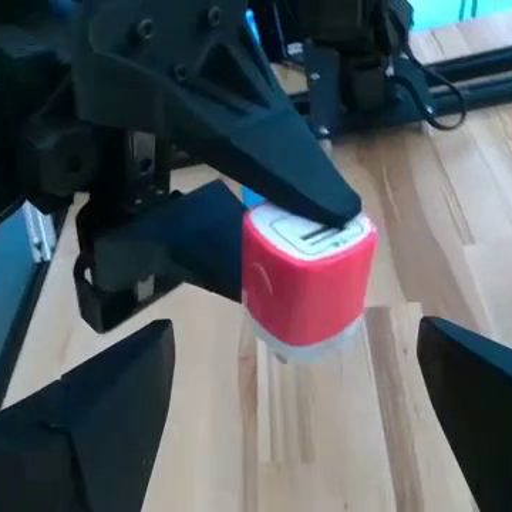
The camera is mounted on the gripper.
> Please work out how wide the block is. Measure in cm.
That'd be about 3.3 centimeters.
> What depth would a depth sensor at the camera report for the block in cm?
Depth: 10.7 centimeters.
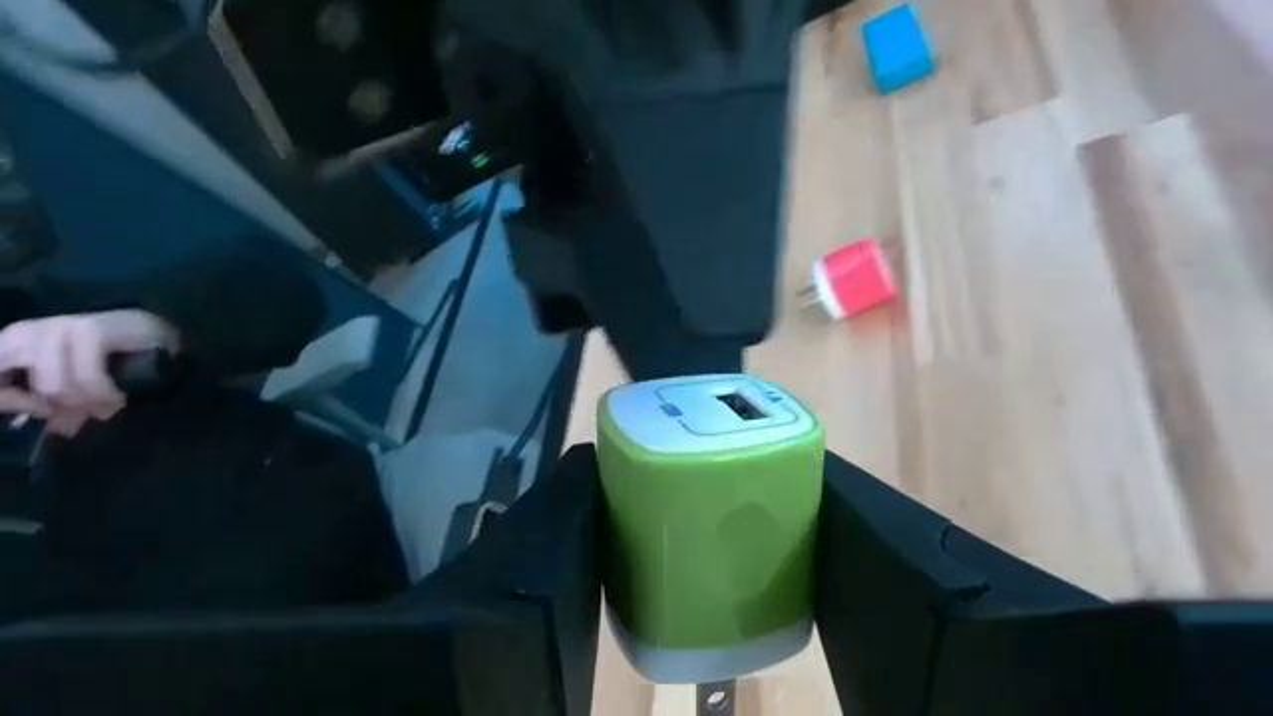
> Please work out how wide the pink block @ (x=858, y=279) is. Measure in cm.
That'd be about 4.0 centimeters.
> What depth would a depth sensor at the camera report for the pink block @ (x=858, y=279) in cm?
Depth: 33.5 centimeters.
